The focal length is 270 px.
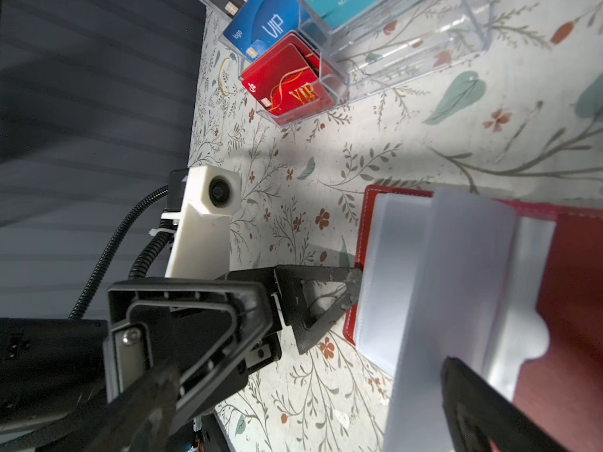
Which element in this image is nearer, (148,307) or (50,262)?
(148,307)

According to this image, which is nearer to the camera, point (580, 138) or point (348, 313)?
point (580, 138)

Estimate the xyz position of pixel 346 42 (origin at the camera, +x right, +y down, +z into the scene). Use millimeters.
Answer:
(32, -119, 182)

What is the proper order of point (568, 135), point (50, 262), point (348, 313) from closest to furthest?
point (568, 135)
point (348, 313)
point (50, 262)

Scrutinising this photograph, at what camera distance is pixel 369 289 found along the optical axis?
6.46 inches

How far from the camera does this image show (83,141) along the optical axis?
52.0 cm

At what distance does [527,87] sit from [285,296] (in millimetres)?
190

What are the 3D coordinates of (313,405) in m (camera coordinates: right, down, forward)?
(0.010, 0.135, 0.218)

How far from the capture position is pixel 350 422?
18.8 cm

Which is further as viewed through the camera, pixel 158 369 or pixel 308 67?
pixel 308 67

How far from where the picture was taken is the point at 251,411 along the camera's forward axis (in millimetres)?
297

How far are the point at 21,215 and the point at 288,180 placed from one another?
0.529 metres

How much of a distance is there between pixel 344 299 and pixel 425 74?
0.144m

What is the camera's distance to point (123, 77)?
0.539 metres

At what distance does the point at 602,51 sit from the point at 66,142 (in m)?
0.689

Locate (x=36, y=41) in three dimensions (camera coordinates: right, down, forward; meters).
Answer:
(-0.446, -0.293, 0.463)

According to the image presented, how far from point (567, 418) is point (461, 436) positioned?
5.4cm

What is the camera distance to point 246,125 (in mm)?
360

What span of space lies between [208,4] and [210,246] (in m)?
0.194

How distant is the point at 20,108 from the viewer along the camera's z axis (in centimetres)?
46.6

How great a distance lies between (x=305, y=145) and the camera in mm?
251

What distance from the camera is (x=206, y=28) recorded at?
538mm

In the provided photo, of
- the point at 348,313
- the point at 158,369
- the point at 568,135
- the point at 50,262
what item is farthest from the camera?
the point at 50,262
